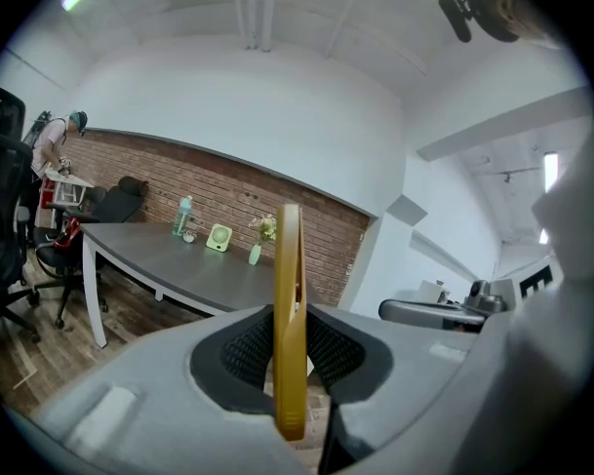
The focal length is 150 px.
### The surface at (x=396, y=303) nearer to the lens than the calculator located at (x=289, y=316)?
no

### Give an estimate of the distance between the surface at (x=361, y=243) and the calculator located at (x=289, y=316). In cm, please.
144.1 cm

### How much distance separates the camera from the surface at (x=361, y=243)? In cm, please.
138.3 cm

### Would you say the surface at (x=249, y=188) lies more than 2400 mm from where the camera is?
no

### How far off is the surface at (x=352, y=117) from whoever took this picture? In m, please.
1.125 m

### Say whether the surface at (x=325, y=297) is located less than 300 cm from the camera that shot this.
yes

